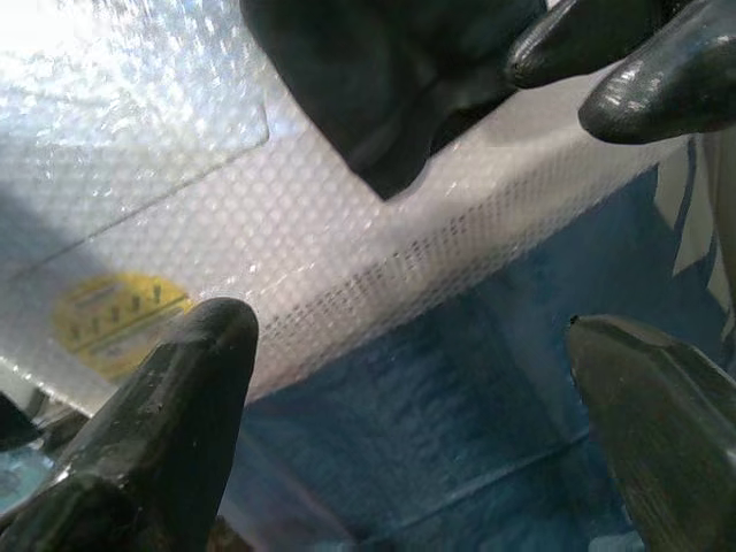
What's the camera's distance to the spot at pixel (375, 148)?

0.241m

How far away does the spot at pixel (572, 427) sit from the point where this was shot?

0.439m

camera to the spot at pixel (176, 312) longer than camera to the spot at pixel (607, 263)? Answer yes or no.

no

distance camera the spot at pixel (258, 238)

0.265m

